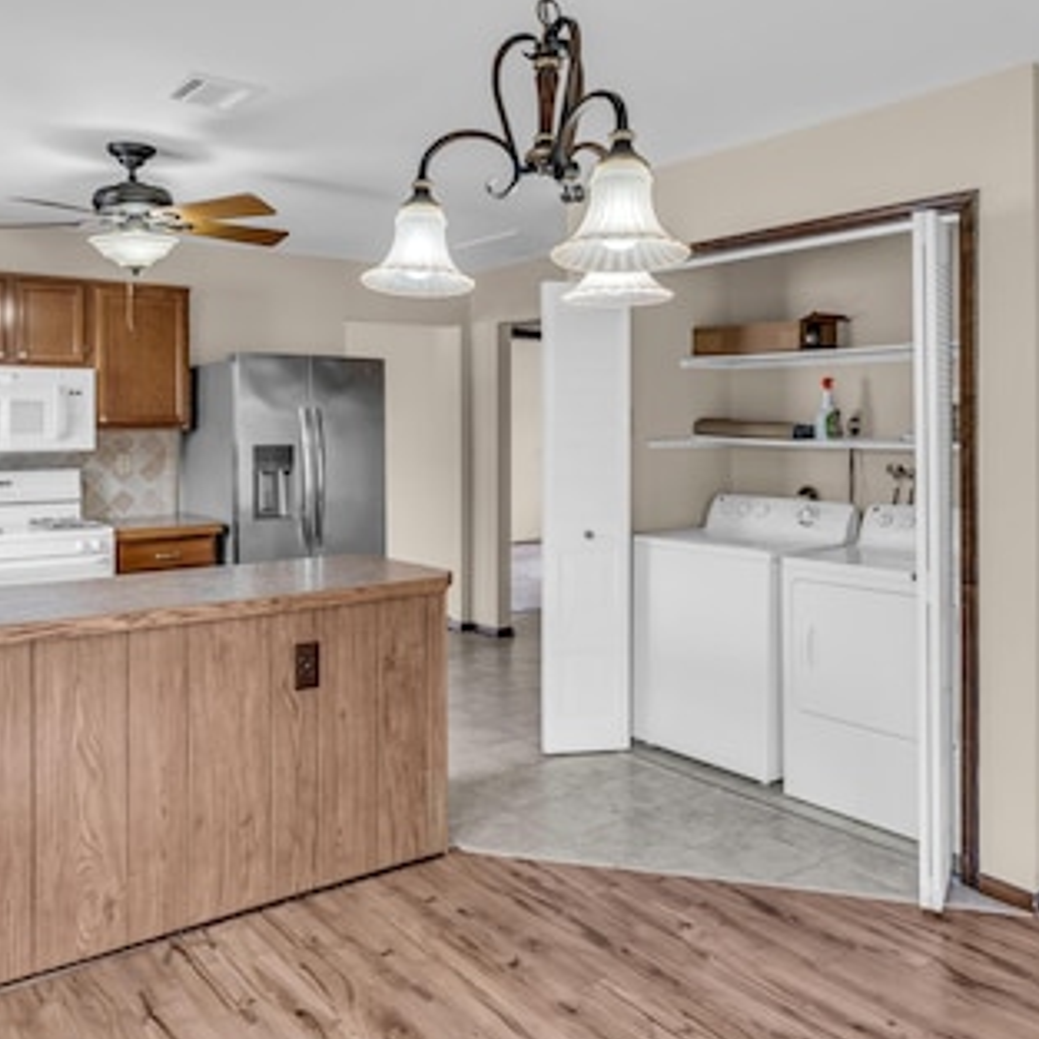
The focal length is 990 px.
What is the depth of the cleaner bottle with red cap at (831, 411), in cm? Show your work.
Edge pixels: (821, 376), (836, 439)
Actual size ≈ 26.6 cm
Size in the image = √((836 − 821)² + (439 − 376)²) = 65 px
Depth = focal length × actual size / size in the image = 990 × 26.6 / 65 = 405.1 cm
